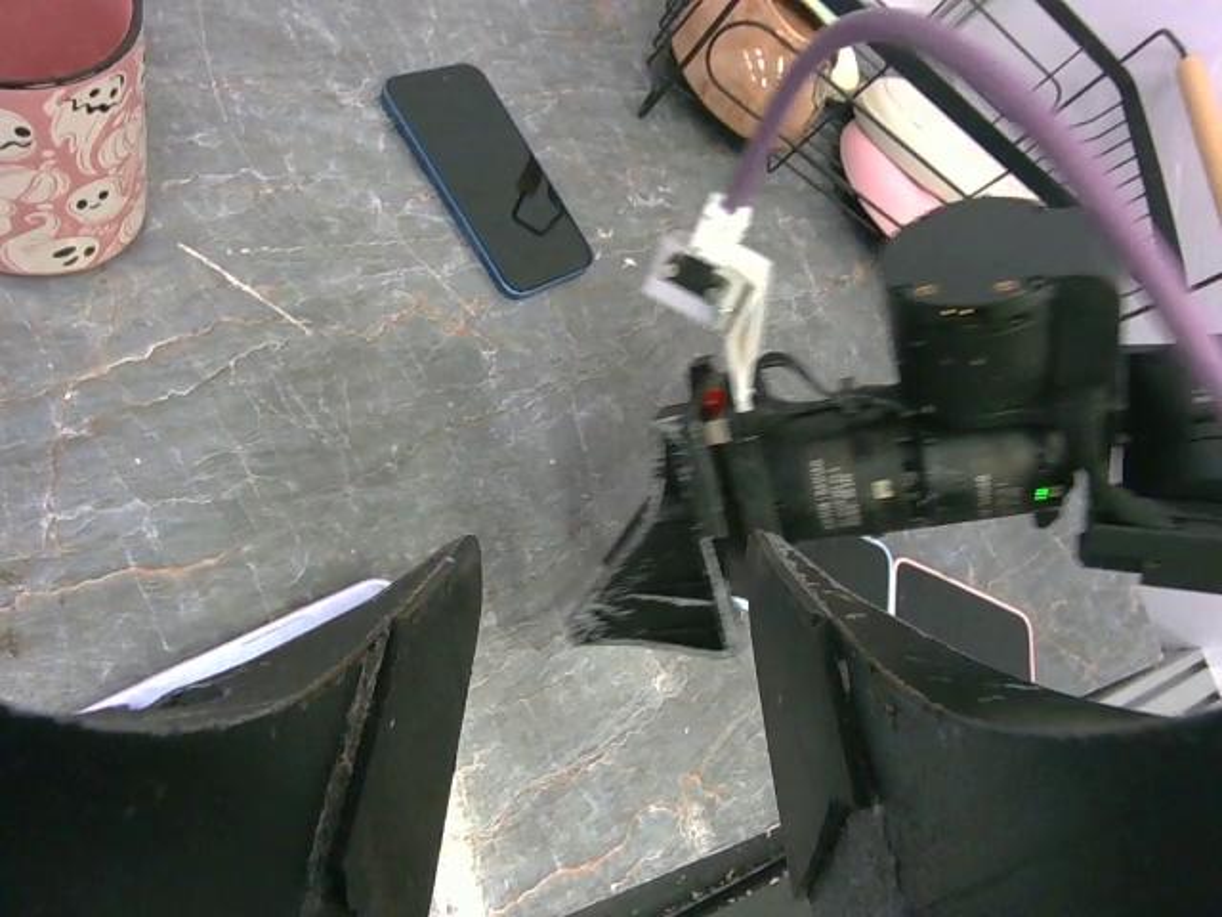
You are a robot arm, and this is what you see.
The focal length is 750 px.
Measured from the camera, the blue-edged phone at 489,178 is 44.1 centimeters away.
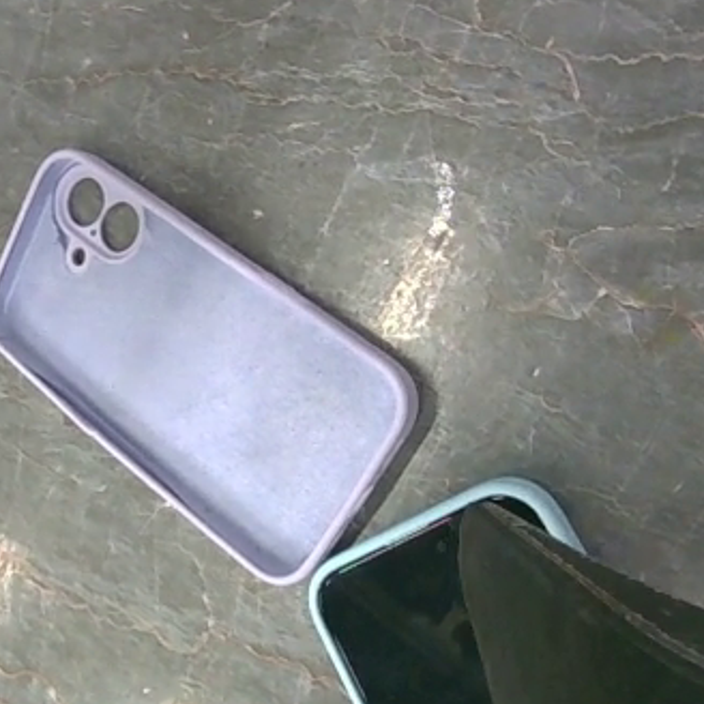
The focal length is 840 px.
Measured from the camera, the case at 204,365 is 26.5 centimeters away.
